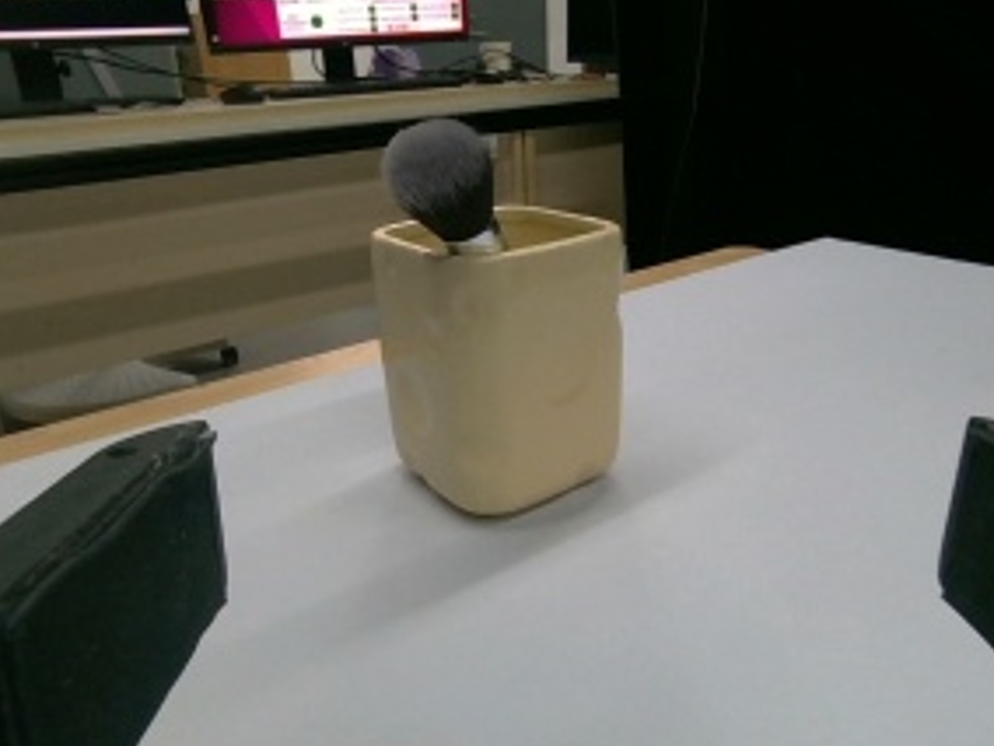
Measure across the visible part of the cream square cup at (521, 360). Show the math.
Actual size ≈ 9.9 cm
Endpoints: (383, 360), (621, 360)
Apparent size = 621 − 383 = 238 px
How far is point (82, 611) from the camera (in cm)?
6.4
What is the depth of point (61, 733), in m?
0.061
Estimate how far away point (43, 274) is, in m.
1.291
